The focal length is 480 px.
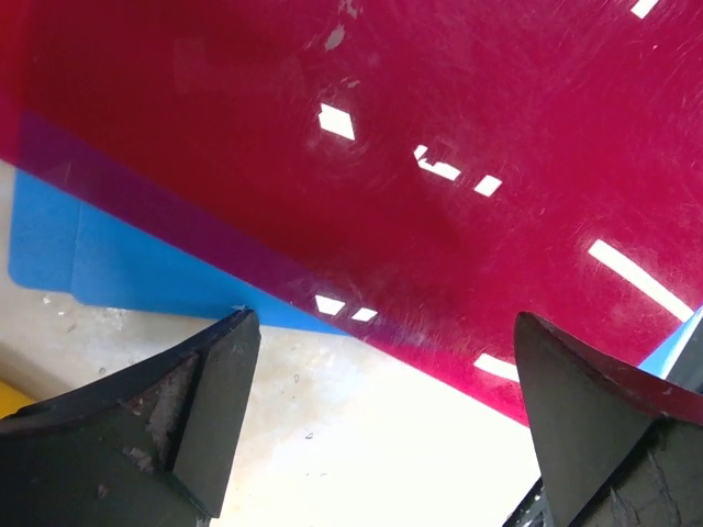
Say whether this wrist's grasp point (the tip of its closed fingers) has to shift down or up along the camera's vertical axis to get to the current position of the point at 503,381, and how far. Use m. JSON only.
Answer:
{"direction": "down", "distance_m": 0.030}

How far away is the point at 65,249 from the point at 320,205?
0.227ft

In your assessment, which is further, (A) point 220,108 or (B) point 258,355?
(B) point 258,355

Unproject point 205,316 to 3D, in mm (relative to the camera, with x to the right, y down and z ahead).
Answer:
(-45, 16, 150)

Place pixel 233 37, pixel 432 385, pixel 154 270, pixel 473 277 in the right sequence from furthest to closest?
pixel 432 385 → pixel 473 277 → pixel 154 270 → pixel 233 37

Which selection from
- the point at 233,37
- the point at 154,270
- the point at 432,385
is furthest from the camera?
the point at 432,385

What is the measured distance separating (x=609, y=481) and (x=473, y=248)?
0.090m

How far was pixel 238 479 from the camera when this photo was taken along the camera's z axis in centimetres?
18.2

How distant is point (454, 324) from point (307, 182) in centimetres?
7.7

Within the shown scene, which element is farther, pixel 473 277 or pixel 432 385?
pixel 432 385

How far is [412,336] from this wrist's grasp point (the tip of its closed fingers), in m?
0.028

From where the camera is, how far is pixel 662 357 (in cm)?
19.8

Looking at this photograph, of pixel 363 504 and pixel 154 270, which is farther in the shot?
pixel 363 504

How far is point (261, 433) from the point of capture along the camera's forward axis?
175mm

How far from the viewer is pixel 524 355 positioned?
0.439 feet

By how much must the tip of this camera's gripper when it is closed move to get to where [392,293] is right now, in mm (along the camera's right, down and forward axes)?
(4, -9, 13)

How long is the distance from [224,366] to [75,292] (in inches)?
2.01

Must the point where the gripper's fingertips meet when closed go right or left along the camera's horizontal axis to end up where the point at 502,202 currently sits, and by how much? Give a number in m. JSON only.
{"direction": "right", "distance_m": 0.040}

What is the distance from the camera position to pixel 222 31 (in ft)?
0.383

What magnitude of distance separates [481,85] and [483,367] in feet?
0.353

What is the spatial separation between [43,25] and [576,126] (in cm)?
14.6

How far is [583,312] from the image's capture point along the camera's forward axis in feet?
0.594

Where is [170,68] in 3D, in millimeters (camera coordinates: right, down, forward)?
(-44, -47, 118)

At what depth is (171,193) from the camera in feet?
0.429

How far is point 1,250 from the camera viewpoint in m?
0.127

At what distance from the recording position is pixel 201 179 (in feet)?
0.430

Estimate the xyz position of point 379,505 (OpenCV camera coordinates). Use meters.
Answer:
(0.013, 0.108, 0.211)
